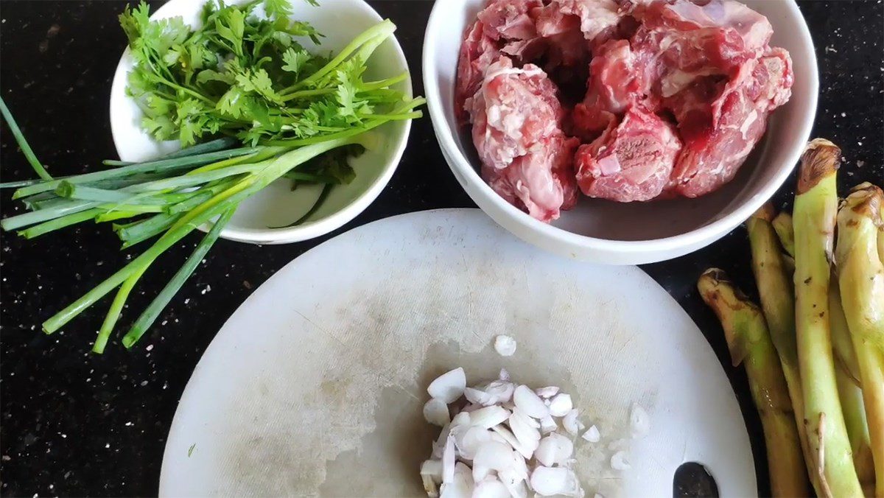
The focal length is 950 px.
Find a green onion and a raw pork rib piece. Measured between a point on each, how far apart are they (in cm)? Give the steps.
Green onion: at (176, 282), depth ≈ 49.5 cm
Raw pork rib piece: at (523, 140), depth ≈ 47.6 cm
Gap in the image plane ≈ 19.4 cm
Depth gap = 49.5 − 47.6 = 1.9 cm
Total distance = √(gap in the image plane² + depth gap²) = √(19.4² + 1.9²) = 19.5 cm
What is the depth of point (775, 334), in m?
0.55
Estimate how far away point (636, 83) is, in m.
0.47
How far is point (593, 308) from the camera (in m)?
0.59
